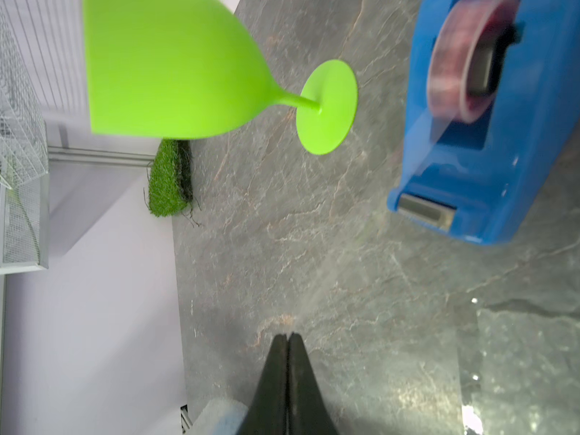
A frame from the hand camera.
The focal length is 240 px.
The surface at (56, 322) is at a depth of 60.7 cm.
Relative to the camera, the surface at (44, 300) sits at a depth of 60.3 cm.
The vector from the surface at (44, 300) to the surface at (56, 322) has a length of 6.1 cm.
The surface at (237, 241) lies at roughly 37.3 cm from the camera.
